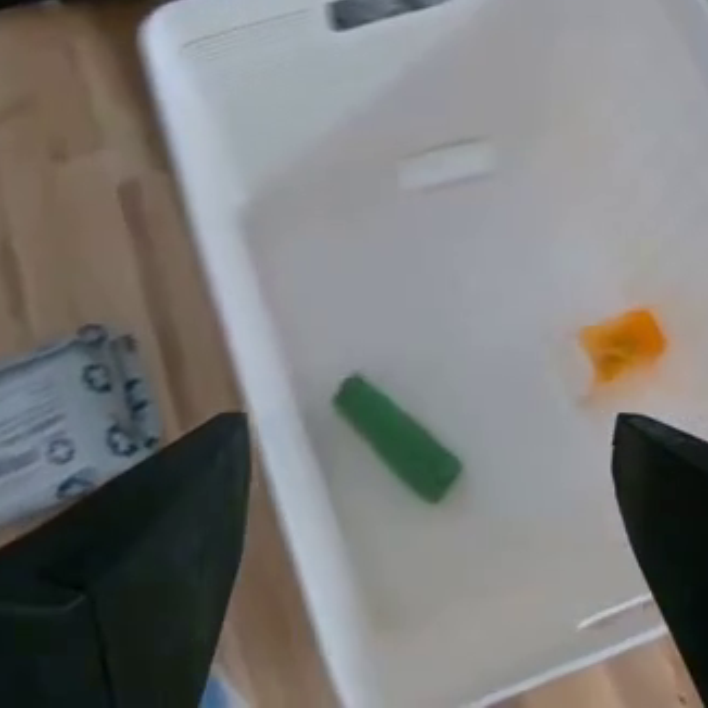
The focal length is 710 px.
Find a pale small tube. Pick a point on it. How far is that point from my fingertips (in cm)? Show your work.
Where the fingertips would meet: pixel (445, 438), depth ≈ 10.9 cm
Pale small tube: pixel (444, 168), depth ≈ 57.3 cm
Forward = object depth − fingertip depth = 57.3 − 10.9 = 46.4 cm
Right of the fingertips ≈ 4.4 cm
Down from the fingertips ≈ -14.0 cm
Straight-line distance = √(forward² + right² + down²) = √(46.4² + 4.4² + (-14.0)²) = 48.7 cm
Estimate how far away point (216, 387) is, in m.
0.524
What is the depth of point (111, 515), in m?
0.072
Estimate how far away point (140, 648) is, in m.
0.068
